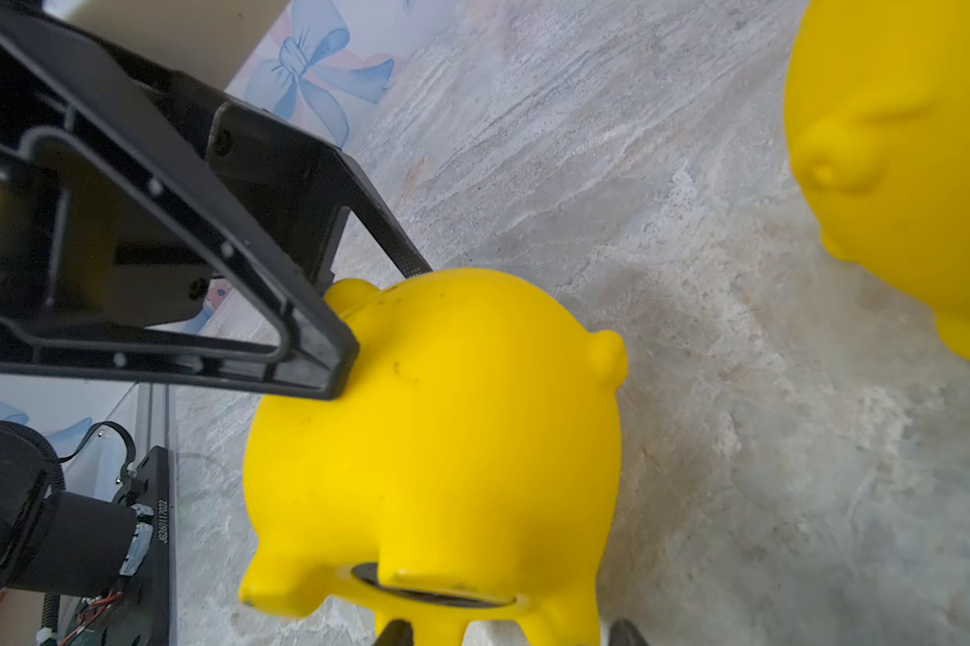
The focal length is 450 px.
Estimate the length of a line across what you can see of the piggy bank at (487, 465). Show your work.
Actual size ≈ 9.5 cm
Edge pixels: (249, 436), (618, 481)
Size in pixels = sqrt((618 - 249)^2 + (481 - 436)^2) = 372 px
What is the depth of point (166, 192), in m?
0.088
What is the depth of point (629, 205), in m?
0.223
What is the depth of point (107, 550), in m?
0.324
